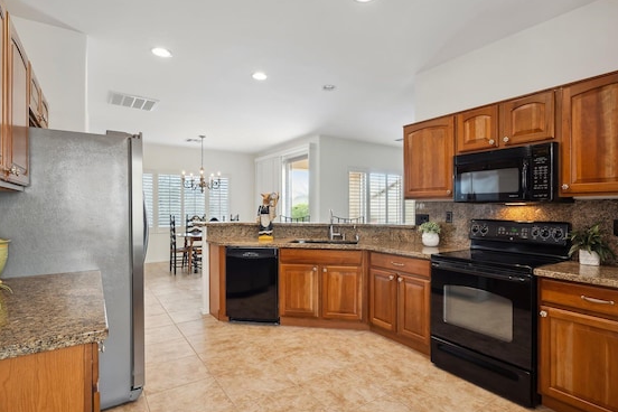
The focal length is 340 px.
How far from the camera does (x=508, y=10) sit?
2.39m

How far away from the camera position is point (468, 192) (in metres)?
2.74

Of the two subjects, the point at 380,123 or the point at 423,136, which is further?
the point at 380,123

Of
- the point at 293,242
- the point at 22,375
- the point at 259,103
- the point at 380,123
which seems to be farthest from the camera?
the point at 380,123

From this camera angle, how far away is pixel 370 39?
9.39 feet

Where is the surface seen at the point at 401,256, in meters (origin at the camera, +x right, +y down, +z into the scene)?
(0.83, 0.45, 2.96)

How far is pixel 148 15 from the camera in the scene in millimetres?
2560

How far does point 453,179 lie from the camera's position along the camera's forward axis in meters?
2.87

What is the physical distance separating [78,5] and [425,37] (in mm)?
2644

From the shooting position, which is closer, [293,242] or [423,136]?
[423,136]

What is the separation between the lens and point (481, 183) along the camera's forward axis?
8.70ft

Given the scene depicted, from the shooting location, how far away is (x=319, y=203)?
6.44 m

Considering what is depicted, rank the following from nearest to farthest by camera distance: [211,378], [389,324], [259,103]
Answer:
[211,378] < [389,324] < [259,103]

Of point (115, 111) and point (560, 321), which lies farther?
point (115, 111)

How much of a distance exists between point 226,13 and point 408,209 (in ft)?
19.6

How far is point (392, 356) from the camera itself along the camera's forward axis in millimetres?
2811

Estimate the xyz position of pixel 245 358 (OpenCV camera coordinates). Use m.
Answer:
(-0.52, 1.27, 2.81)

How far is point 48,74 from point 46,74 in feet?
0.05

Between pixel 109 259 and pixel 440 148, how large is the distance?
8.93ft

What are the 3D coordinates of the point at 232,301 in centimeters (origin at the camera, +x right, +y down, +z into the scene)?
(-82, 104, 367)

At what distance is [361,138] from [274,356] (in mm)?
4889

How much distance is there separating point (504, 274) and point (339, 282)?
5.26 ft

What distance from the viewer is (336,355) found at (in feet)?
9.33
